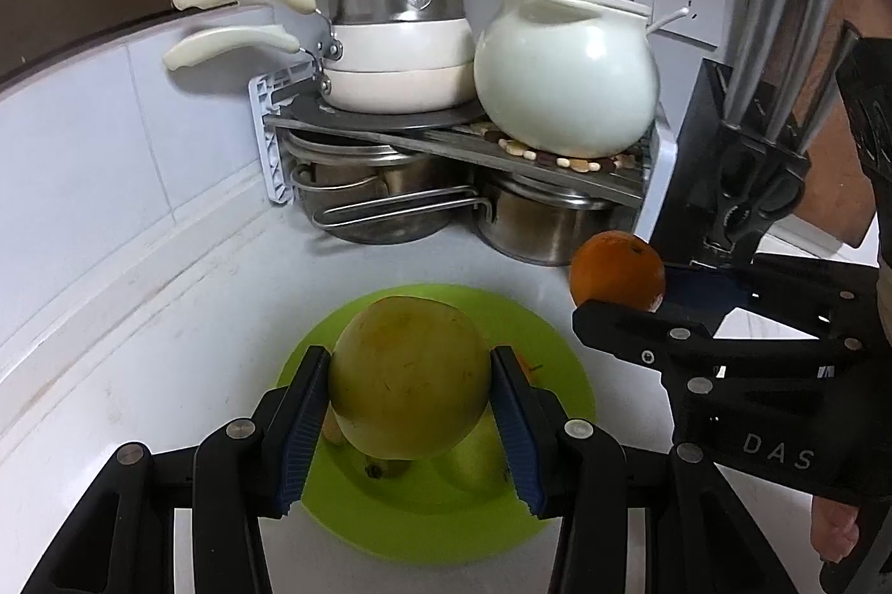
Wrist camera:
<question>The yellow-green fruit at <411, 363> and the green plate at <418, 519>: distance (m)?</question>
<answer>0.157 m</answer>
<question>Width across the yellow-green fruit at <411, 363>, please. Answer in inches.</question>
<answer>1.8 in</answer>
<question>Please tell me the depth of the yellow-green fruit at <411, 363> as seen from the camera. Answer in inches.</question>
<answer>3.9 in</answer>
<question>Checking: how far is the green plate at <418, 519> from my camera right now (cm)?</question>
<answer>19.1 cm</answer>
